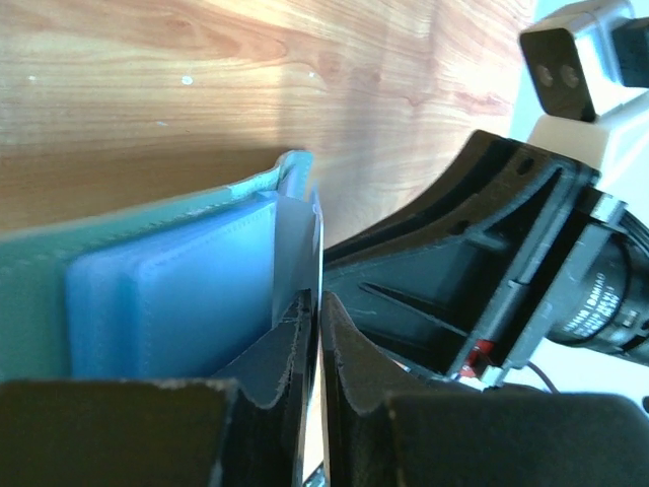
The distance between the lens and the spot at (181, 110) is 14cm.
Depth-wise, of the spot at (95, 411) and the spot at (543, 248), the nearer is the spot at (95, 411).
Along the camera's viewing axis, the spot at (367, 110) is 24cm out.
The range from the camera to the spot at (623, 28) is 15cm.
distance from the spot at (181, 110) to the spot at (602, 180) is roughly 16cm
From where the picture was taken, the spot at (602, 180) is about 17cm away.
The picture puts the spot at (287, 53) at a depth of 17cm.
